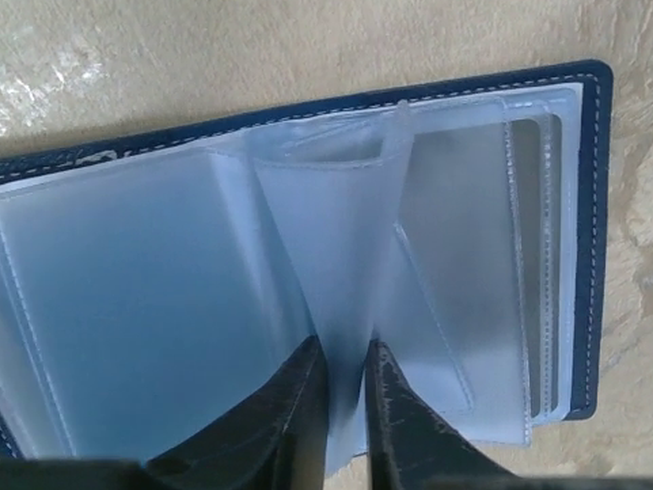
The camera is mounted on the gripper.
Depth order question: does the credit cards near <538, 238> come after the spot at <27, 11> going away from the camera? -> yes
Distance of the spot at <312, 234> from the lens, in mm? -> The z-distance from the camera to the spot at <312, 234> is 130 millimetres.
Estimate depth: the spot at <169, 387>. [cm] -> The distance between the lens and the spot at <169, 387> is 14.0 centimetres.
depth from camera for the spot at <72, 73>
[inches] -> From the lens, the spot at <72, 73> is about 5.0 inches away.
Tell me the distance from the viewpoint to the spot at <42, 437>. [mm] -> In camera coordinates, the spot at <42, 437> has a depth of 138 millimetres.
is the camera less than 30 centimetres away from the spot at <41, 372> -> yes
